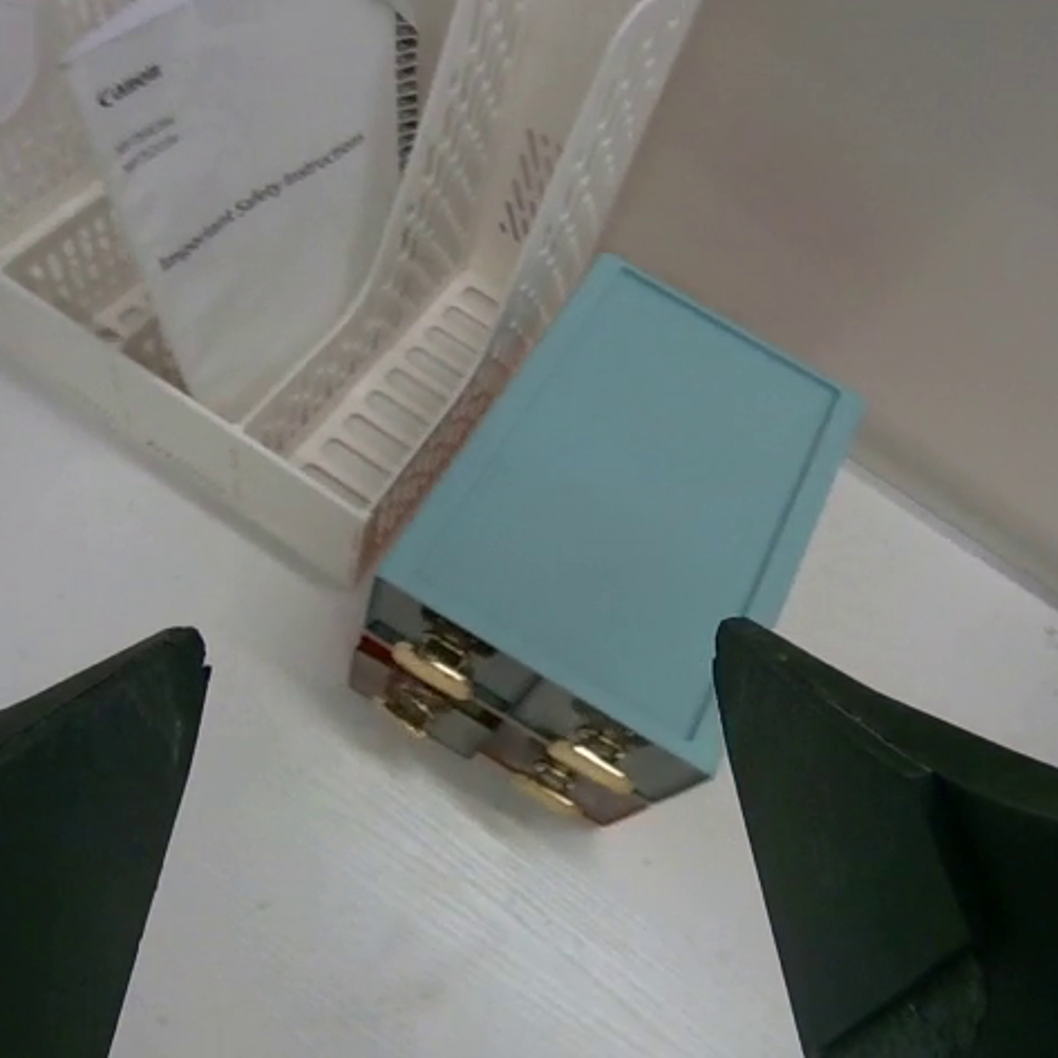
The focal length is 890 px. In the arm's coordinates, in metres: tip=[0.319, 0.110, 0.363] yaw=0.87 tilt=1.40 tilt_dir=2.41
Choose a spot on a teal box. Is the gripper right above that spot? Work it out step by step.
Teal box: at (631, 504)
Spot straight below the gripper: (338, 905)
Gap right in the image ≈ 0.112 m
Gap up in the image ≈ 0.154 m
Image right, in the arm's axes = (cos(yaw), sin(yaw)) = (cos(0.87), sin(0.87)) = (0.645, 0.764)
Image up, in the arm's axes = (-sin(yaw), cos(yaw)) = (-0.764, 0.645)
Move = gap right * image right + gap up * image up = 0.112 * (0.645, 0.764) + 0.154 * (-0.764, 0.645) = (-0.045, 0.185) m
New position = tip + move = (0.319, 0.110) + (-0.045, 0.185) = (0.274, 0.295) m
Distance to move = sqrt((-0.045)^2 + 0.185^2) = 0.190 m
Lined up (within 0.02 m)? 0.190 >= 0.02, so no
